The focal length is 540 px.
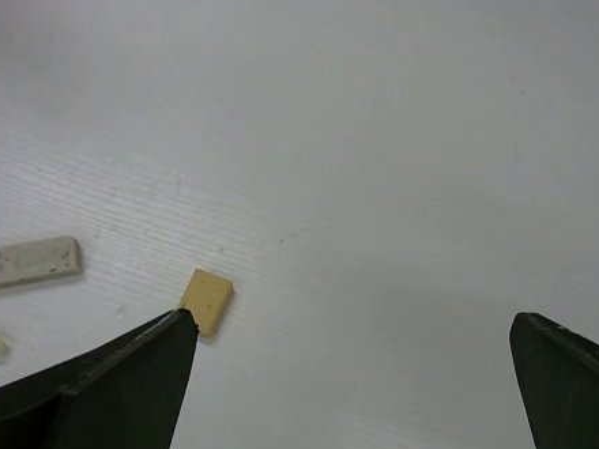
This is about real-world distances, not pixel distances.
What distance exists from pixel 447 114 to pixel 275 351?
200 mm

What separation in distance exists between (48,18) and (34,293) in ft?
0.599

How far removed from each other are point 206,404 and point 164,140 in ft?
0.524

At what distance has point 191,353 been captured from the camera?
0.152 metres

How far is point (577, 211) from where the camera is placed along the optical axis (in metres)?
0.351

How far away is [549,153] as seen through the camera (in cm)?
36.5

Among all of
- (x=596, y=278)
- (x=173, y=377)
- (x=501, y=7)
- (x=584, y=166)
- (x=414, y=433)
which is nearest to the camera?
(x=173, y=377)

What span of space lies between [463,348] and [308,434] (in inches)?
4.07

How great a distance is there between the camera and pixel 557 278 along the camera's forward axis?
330 mm

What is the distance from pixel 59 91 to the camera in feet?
1.131

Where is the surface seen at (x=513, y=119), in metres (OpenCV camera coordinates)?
(0.153, -0.075, 0.373)

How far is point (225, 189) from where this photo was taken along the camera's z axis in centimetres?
33.1

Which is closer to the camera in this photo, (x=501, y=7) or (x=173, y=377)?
(x=173, y=377)

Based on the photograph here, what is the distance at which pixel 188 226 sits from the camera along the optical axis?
0.320m

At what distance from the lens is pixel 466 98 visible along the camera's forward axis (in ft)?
1.231

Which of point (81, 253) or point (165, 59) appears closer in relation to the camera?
point (81, 253)

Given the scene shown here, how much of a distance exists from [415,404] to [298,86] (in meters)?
0.216

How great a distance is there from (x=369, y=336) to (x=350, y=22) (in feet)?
0.741

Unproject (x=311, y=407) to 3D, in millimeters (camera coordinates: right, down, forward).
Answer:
(6, 100, 288)

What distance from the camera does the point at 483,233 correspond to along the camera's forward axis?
0.337 metres

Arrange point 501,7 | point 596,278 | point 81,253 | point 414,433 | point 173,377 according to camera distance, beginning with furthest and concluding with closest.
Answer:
point 501,7 → point 596,278 → point 81,253 → point 414,433 → point 173,377

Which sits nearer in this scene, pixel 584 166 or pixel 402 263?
pixel 402 263

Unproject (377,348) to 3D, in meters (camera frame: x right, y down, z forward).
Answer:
(0.045, 0.072, 0.303)
